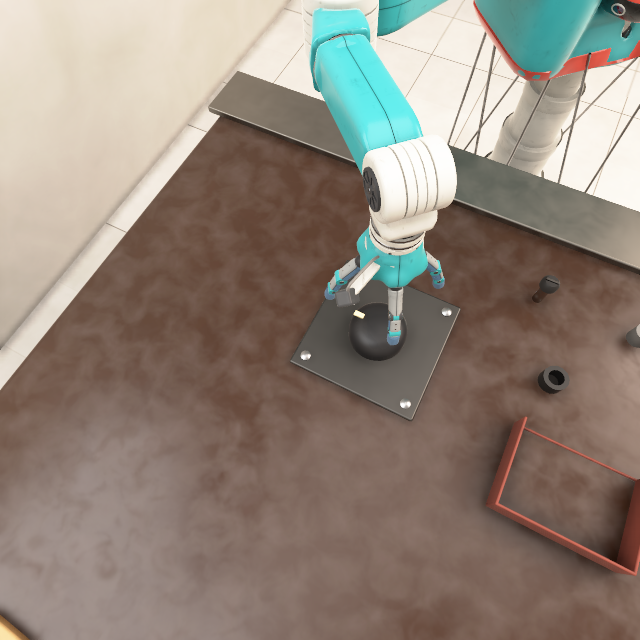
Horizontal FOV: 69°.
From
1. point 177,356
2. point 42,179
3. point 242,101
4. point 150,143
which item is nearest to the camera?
point 177,356

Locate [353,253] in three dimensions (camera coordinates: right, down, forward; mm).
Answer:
(59, -117, 819)

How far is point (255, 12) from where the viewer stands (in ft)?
7.270

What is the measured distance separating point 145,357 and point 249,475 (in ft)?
0.839

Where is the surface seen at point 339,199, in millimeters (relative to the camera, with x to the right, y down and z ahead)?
(36, -225, 868)

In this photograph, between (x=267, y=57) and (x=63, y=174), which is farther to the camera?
(x=267, y=57)

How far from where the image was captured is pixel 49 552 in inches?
25.14

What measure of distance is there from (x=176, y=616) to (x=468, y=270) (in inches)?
26.54

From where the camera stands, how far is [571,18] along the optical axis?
732 mm

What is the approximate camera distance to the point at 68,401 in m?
0.724

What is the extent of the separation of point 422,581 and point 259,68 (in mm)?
2298

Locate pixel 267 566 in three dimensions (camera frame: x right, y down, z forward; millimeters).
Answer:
(-71, 331, 624)

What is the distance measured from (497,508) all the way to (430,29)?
7.980ft

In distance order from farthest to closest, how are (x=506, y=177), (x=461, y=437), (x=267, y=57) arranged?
(x=267, y=57) > (x=506, y=177) > (x=461, y=437)

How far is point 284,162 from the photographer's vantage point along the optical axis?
2.976 feet

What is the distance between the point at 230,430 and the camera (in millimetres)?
699

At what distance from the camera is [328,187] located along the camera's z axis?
880 millimetres

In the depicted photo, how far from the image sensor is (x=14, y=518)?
657 mm

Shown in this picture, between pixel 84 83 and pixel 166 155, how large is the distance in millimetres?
513

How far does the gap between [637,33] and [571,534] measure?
2.842 feet

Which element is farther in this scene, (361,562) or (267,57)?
(267,57)

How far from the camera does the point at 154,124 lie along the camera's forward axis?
1.917m

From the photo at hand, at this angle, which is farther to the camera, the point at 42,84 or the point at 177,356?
the point at 42,84
